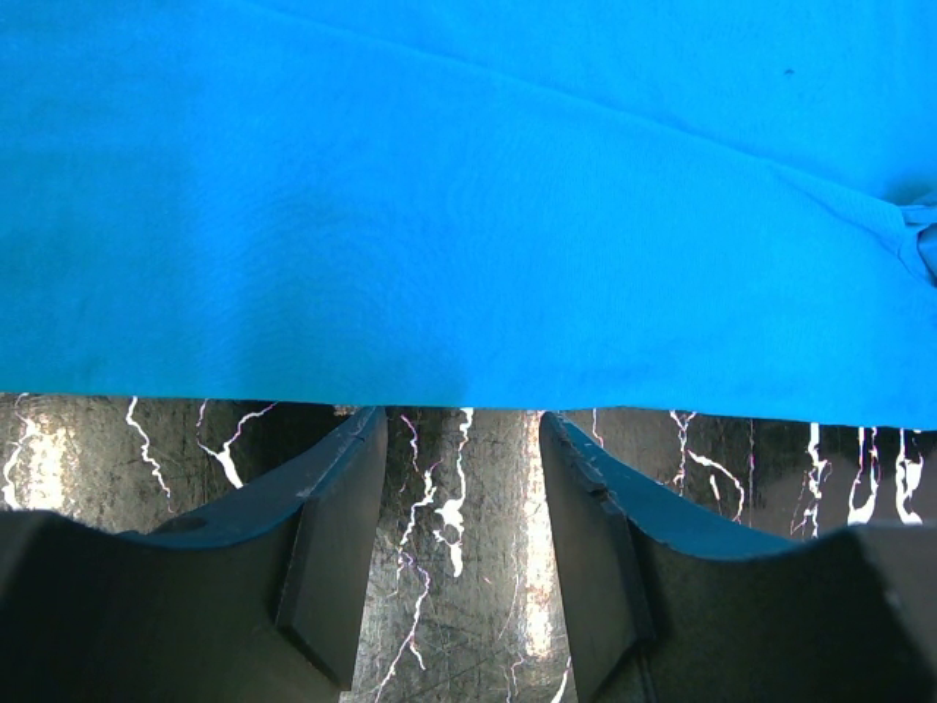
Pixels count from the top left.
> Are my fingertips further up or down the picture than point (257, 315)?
Down
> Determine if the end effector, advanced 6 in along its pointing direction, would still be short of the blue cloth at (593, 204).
No
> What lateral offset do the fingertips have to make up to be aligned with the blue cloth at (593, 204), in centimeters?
right: 4.9
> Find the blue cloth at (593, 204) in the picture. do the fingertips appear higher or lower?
Lower
